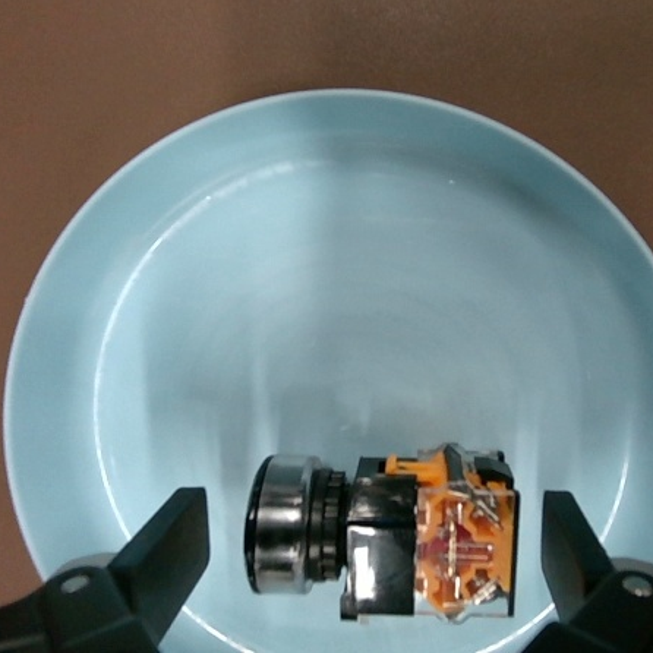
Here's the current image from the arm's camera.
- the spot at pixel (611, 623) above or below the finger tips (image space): below
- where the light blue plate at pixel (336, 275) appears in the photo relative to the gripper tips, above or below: above
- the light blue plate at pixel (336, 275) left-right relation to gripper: left
